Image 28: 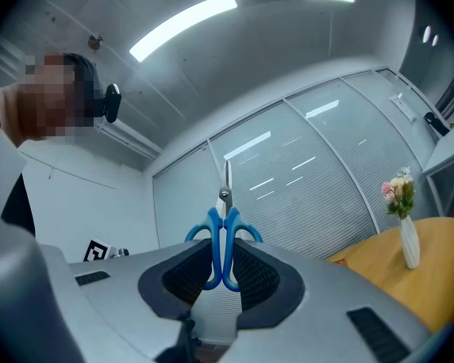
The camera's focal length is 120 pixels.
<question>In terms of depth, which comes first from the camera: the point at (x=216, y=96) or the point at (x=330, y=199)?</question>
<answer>I'd say the point at (x=330, y=199).</answer>
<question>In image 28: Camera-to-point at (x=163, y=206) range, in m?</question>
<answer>About 1.48 meters from the camera.</answer>
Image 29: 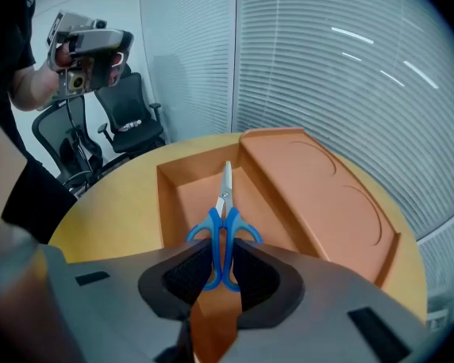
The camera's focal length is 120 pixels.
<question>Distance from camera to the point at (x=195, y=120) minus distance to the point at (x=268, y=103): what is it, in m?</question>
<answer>The point at (x=195, y=120) sits 0.40 meters further back.</answer>
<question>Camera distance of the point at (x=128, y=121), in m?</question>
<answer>The point at (x=128, y=121) sits about 1.02 meters away.</answer>
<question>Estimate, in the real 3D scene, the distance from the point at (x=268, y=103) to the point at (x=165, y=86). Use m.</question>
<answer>The distance is about 0.98 meters.</answer>
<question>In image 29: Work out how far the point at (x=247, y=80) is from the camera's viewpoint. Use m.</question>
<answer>Maybe 0.43 meters.</answer>
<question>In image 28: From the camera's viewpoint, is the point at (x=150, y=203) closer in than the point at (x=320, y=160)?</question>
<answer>No</answer>
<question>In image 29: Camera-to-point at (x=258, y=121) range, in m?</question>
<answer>That's 0.54 meters.</answer>
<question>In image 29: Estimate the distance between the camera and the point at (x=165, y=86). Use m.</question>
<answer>The depth is 0.84 meters.</answer>
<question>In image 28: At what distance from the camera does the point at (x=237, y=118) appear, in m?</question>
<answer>1.41 meters.</answer>
